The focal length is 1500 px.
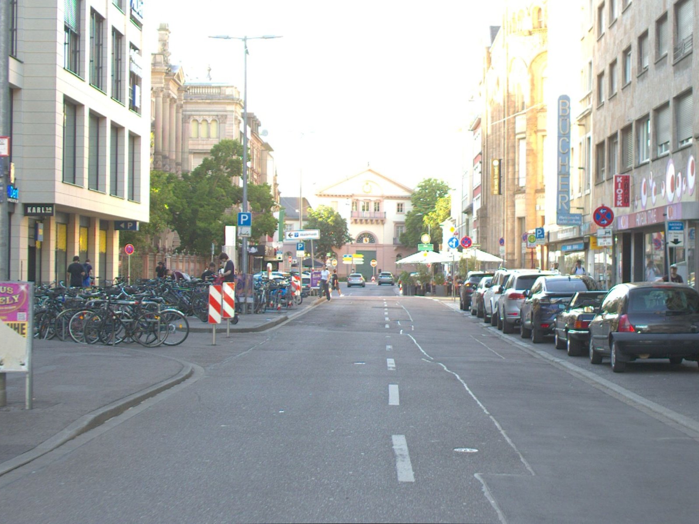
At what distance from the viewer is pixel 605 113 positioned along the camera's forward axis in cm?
6612

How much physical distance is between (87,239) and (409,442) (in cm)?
5401

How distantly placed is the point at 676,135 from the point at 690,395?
30.2 metres

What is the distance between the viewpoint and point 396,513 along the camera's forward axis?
397 inches

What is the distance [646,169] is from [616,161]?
10.5 m

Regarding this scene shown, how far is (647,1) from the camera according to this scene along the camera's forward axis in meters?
54.7

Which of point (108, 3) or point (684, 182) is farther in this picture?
point (108, 3)

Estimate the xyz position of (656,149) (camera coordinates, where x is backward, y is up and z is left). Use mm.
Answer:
(-54053, 4017, -11094)

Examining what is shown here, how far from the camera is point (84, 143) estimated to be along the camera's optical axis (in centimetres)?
6190

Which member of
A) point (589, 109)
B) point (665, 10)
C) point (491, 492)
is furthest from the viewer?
point (589, 109)

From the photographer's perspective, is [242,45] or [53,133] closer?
[242,45]

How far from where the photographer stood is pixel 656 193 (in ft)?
171

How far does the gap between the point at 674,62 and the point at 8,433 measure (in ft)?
130

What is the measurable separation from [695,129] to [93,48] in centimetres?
2659

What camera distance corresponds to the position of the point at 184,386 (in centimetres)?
1998

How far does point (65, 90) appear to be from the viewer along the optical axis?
56.6 metres

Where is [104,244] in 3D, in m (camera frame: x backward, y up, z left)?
(-71.42, 0.84, 11.69)

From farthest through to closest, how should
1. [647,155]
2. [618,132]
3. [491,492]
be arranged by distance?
[618,132] > [647,155] > [491,492]

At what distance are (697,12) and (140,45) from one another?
107 ft

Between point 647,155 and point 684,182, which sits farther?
point 647,155

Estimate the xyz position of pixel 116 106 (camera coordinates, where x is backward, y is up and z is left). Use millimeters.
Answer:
(-65548, 6747, 10205)

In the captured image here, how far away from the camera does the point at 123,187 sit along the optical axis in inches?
2645

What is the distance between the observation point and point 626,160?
6110 cm
